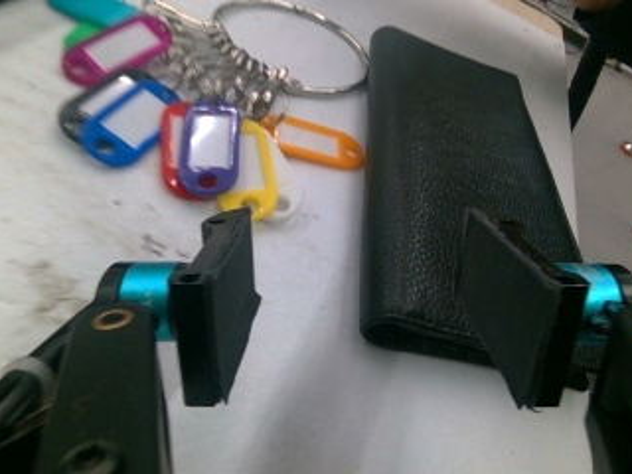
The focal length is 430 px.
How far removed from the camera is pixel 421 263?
148 millimetres

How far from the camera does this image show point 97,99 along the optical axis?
16.2cm

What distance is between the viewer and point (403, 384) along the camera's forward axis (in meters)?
0.14

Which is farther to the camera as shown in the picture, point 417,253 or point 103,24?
point 103,24

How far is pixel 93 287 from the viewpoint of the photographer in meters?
0.13

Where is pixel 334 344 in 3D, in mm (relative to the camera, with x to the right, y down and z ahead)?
(6, 35, 139)

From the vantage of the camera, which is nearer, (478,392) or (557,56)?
(478,392)

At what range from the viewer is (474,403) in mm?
141

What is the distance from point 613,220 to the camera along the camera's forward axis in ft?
4.81

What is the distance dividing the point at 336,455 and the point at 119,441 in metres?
0.09

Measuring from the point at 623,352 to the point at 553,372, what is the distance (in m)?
0.01

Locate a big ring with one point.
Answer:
[291,46]

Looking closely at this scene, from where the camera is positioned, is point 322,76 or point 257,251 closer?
point 257,251

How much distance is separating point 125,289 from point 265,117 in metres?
0.13

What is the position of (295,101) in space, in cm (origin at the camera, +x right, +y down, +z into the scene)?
(-1.0, -6.6, 20.8)

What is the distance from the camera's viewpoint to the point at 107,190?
14.8 cm

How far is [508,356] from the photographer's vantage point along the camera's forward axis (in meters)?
0.08

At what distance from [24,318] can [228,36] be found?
157 millimetres
